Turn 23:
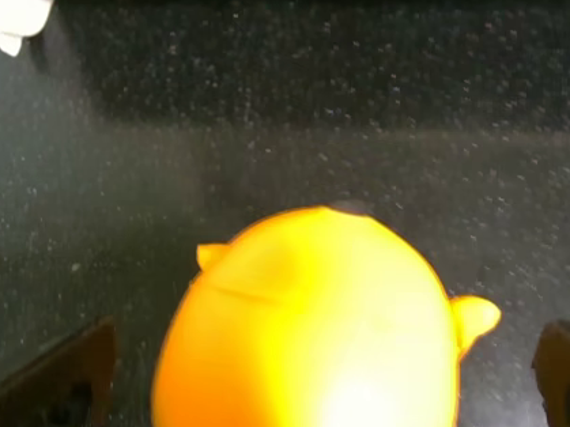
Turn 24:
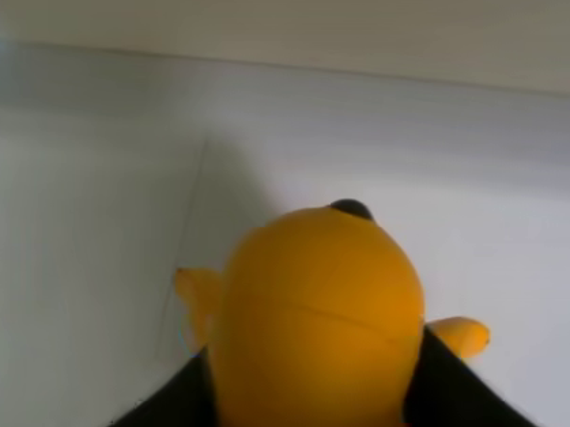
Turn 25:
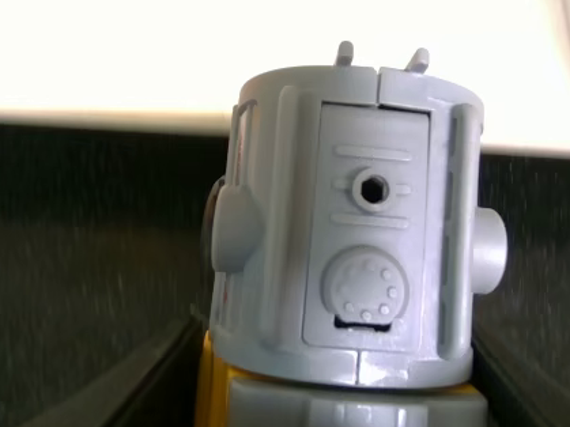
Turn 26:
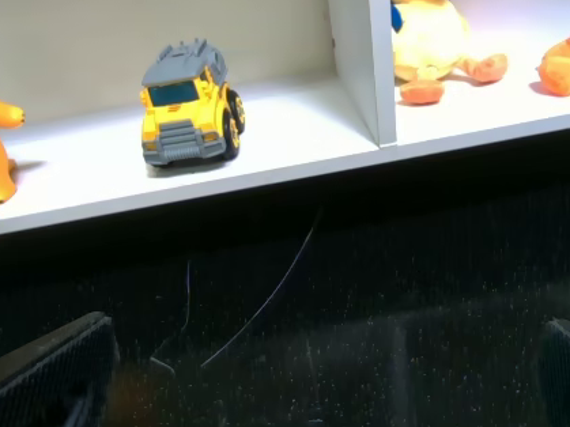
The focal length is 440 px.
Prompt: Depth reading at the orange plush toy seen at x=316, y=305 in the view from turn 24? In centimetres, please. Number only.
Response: 7.6

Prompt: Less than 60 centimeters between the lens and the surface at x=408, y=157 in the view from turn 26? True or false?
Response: True.

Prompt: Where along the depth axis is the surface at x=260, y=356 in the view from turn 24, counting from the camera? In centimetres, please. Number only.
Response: 7.6

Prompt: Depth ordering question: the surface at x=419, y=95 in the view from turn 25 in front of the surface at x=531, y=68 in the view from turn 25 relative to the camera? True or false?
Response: True.

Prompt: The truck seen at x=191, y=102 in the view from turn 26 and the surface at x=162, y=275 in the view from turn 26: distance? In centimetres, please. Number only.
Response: 16.0

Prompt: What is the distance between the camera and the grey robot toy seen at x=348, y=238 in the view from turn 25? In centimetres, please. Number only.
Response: 7.1

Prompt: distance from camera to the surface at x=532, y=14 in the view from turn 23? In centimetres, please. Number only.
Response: 24.4

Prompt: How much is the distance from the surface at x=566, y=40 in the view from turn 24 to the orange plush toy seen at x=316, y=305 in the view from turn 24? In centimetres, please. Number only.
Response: 19.3

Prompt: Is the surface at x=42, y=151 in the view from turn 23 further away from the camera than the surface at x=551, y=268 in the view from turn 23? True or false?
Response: True.

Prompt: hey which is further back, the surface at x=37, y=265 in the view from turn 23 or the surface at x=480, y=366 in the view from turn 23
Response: surface at x=37, y=265 in the view from turn 23

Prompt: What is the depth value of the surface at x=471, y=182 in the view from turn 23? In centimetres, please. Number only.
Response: 21.7

